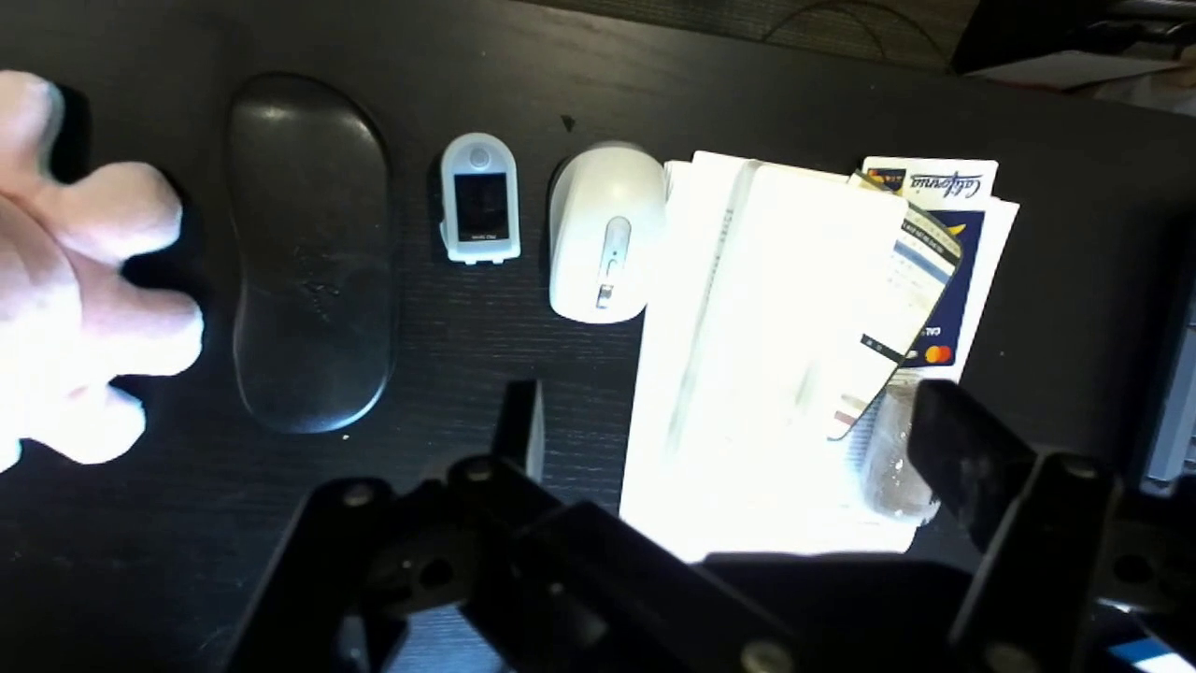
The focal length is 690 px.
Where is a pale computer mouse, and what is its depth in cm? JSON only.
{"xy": [608, 188], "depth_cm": 34.1}
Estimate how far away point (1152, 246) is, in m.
0.460
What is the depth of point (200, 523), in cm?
38.1
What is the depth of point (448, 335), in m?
0.380
